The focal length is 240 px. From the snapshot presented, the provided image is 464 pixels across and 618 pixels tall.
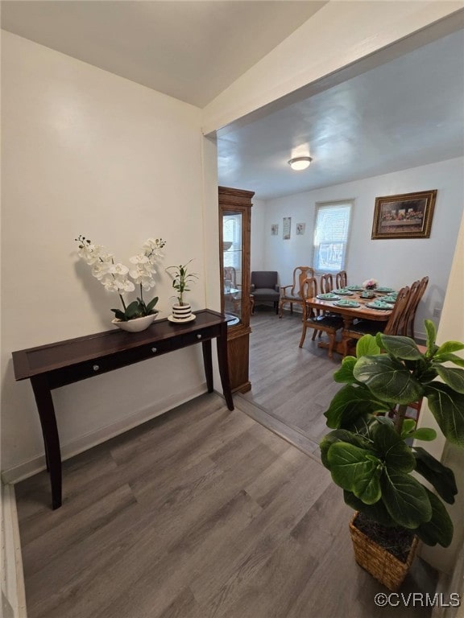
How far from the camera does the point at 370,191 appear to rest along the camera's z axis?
3871 millimetres

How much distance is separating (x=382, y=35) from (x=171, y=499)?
2.38 metres

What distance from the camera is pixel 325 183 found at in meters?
4.09

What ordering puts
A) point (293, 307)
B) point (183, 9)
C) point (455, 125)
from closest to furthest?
point (183, 9) → point (455, 125) → point (293, 307)

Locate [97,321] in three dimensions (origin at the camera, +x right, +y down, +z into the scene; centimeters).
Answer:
(-89, 8, 160)

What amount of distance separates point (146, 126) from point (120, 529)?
2350 millimetres

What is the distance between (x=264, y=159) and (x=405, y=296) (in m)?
2.21

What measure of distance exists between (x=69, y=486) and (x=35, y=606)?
53 centimetres

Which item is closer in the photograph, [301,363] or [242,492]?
[242,492]

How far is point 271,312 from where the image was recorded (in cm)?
527

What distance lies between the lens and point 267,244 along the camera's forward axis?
221 inches

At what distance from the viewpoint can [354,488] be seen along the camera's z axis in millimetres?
709

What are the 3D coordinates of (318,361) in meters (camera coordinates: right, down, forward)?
(1.07, 0.65, 2.97)

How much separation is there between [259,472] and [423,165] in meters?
4.28

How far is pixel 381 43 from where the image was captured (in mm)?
942

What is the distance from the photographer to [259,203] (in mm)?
5387

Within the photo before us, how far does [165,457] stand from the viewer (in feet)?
5.32

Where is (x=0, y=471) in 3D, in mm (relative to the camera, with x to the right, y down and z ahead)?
(-1345, 943, 1396)

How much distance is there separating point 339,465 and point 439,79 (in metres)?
2.31

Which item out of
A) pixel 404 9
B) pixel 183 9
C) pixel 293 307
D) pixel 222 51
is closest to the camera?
pixel 404 9

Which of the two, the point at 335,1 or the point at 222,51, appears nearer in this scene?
the point at 335,1

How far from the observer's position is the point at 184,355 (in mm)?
2072
